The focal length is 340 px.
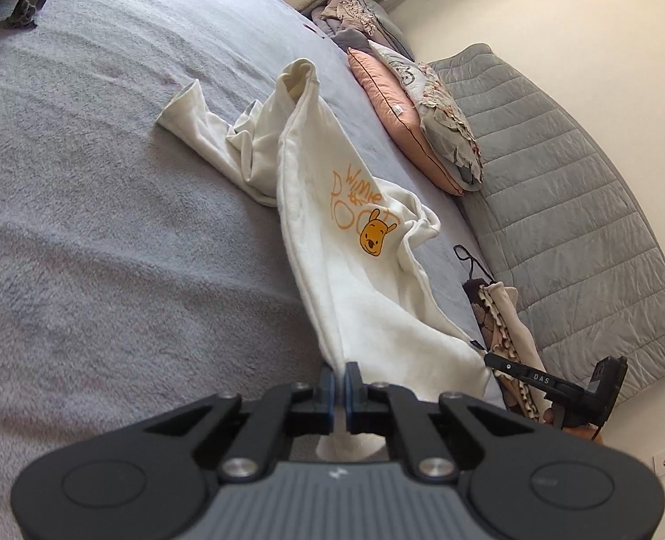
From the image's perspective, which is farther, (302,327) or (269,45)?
(269,45)

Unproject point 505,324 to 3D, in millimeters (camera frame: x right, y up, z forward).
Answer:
(363, -109, 630)

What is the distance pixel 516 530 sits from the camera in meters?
0.036

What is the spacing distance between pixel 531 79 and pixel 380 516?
1.787m

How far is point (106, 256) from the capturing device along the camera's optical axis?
6.47 inches

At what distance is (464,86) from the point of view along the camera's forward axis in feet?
4.405

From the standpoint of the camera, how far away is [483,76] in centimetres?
131.1

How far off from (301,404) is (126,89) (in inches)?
12.01

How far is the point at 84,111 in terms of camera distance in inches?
7.37

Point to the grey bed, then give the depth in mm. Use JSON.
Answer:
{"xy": [94, 243], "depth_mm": 162}

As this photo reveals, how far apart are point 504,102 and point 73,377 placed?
1598 mm

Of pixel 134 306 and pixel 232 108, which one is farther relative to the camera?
pixel 232 108

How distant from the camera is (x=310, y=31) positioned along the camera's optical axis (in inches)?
42.99

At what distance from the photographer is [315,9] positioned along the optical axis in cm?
179.0

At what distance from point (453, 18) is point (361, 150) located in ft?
6.351

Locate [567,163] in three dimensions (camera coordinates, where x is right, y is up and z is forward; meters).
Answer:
(0.855, 0.404, 0.962)

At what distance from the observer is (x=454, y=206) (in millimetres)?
1119

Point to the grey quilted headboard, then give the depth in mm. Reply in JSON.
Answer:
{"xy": [565, 207], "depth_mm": 919}

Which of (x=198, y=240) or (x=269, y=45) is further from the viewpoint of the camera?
(x=269, y=45)

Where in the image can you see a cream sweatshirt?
(341,252)
